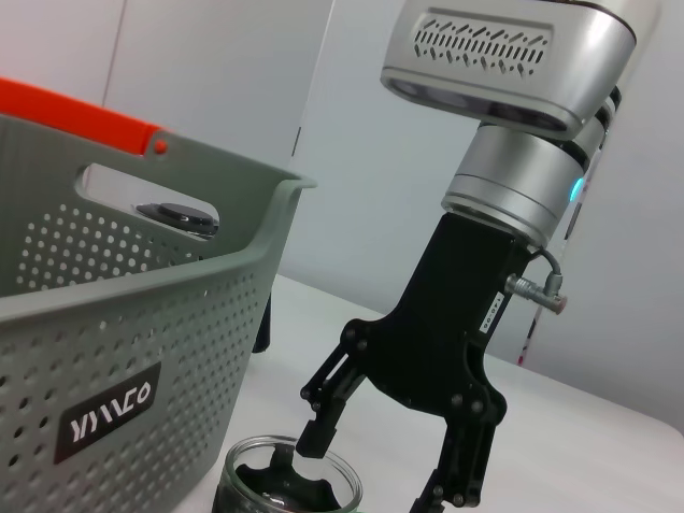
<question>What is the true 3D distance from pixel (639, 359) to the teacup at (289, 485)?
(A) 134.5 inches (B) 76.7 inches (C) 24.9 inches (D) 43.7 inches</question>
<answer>C</answer>
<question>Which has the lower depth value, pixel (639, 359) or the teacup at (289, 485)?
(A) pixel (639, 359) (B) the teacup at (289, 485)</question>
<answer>B</answer>
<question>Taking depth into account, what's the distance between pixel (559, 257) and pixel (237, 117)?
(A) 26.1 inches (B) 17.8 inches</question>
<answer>B</answer>
